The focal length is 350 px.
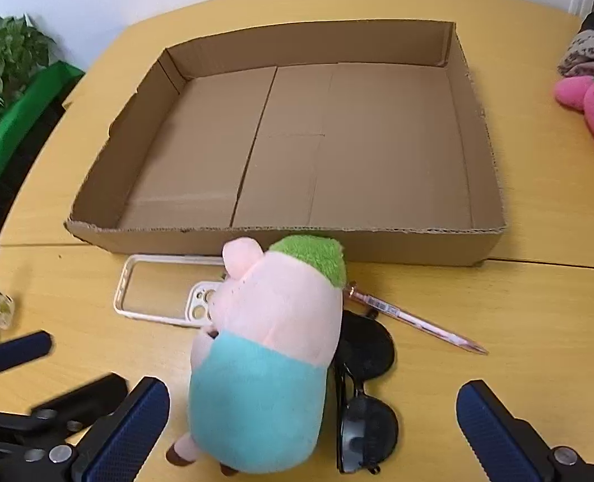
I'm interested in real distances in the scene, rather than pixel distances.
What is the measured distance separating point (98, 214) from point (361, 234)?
0.32 m

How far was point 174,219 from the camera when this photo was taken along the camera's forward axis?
37.6cm

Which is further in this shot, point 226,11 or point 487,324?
point 226,11

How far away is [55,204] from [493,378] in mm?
634

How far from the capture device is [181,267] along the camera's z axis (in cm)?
34.4

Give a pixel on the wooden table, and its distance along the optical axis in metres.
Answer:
[560,338], 0.234 metres

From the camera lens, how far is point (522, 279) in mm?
270

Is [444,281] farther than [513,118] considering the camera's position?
No

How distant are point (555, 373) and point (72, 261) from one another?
0.56m

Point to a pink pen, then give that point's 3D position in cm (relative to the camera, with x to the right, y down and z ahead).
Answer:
(414, 319), at (10.0, 6.5, 27.3)

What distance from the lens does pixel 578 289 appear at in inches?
9.83

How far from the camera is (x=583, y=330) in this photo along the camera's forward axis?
9.08 inches

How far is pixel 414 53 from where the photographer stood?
17.21 inches

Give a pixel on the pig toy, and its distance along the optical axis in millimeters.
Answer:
[275,361], 207 millimeters

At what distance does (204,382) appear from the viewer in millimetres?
201

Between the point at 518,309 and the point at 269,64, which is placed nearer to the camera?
the point at 518,309

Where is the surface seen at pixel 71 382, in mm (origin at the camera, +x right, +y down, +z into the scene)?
(-262, 154, 308)

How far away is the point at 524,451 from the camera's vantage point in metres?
0.06

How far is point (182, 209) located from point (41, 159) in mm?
469

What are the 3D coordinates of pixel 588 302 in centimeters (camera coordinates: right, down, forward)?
(28.3, 5.1, 24.1)
